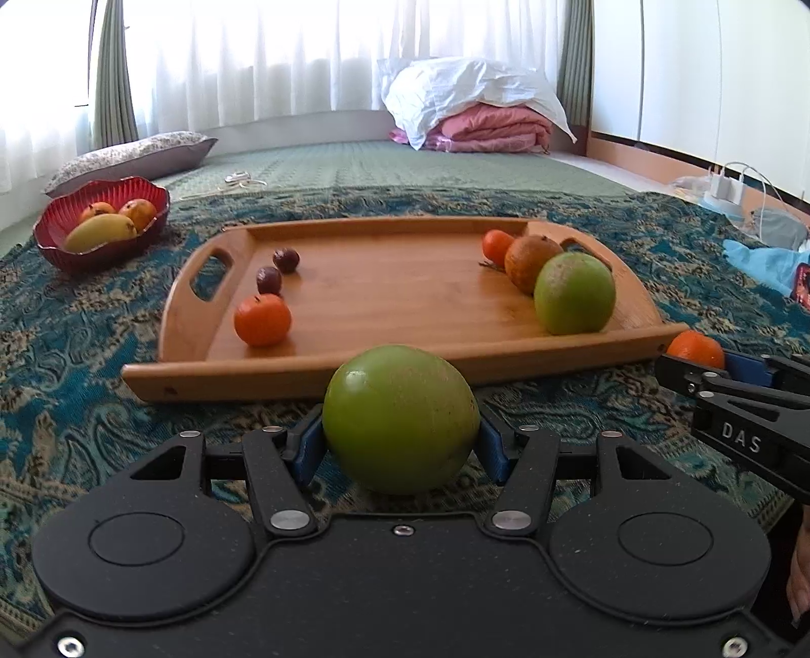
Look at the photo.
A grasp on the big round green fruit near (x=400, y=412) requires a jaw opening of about 5.2 centimeters.
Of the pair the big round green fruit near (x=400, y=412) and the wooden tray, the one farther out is the wooden tray.
